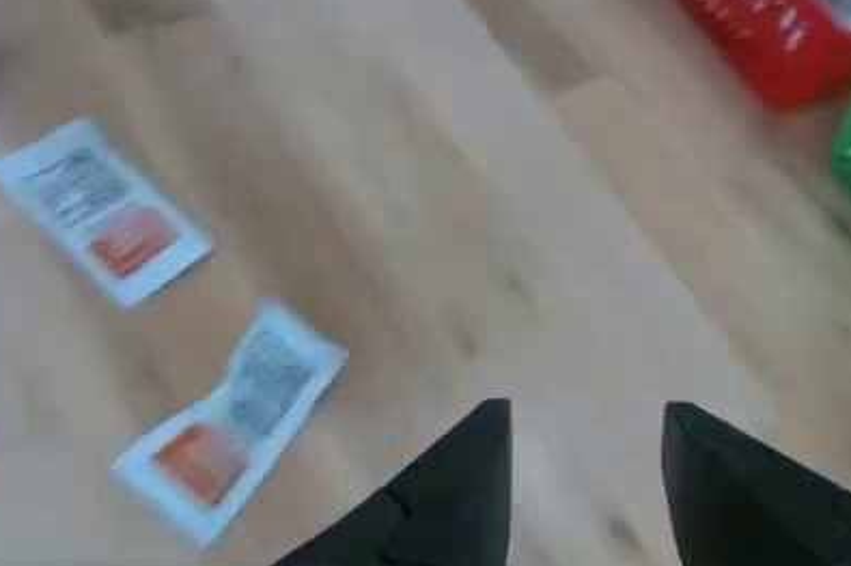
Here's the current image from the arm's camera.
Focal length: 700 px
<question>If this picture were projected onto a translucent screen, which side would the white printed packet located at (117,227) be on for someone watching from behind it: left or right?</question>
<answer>right</answer>
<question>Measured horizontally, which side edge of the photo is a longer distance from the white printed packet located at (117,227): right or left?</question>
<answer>right</answer>
